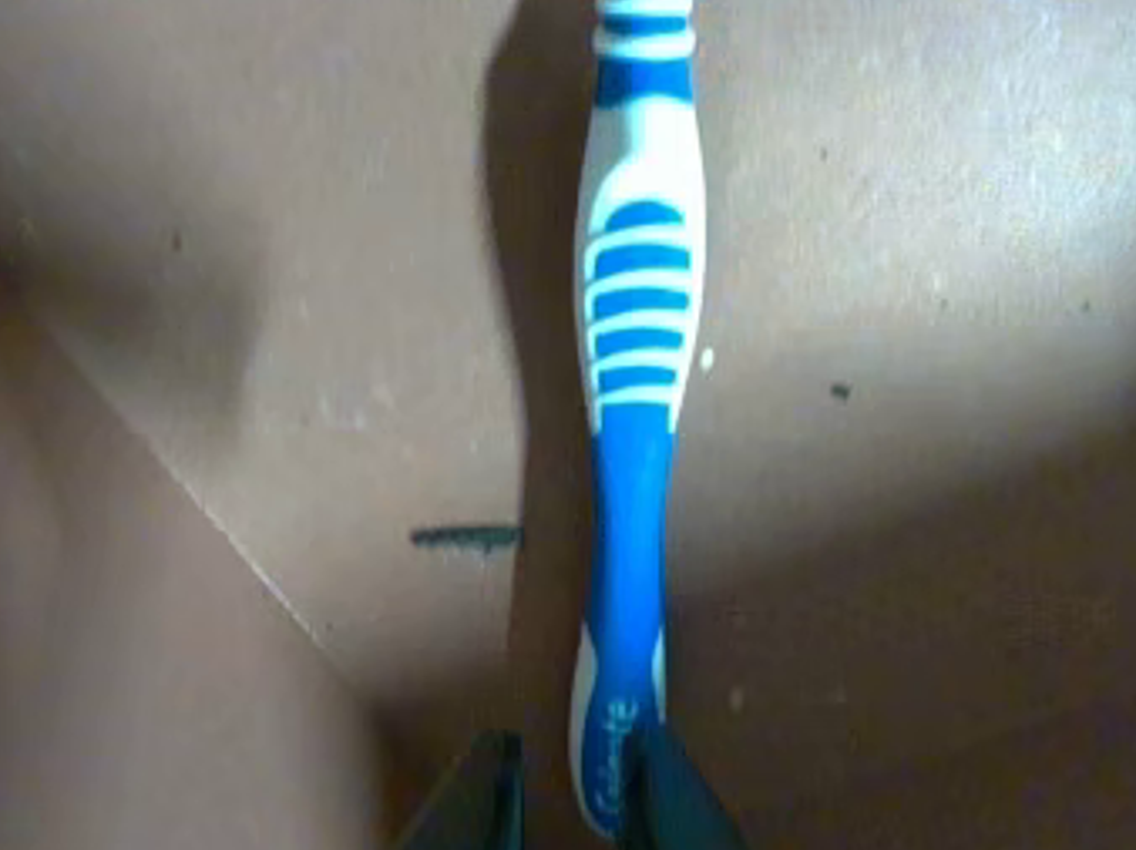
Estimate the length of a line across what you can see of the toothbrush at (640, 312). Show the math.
Physical size: about 1.3 cm
Endpoints: (575, 311), (696, 313)
Apparent size = sqrt((696 - 575)^2 + (313 - 311)^2) = 121 px
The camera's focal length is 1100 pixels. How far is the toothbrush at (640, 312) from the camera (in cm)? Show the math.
Depth = focal length * physical size / apparent size = 1100 * 1.3 / 121 = 11.8 cm
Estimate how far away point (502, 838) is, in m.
0.080
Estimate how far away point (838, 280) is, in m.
0.123
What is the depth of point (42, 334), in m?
0.127
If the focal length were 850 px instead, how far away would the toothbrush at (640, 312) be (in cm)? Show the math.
Depth = focal length * physical size / apparent size = 850 * 1.3 / 121 = 9.1 cm
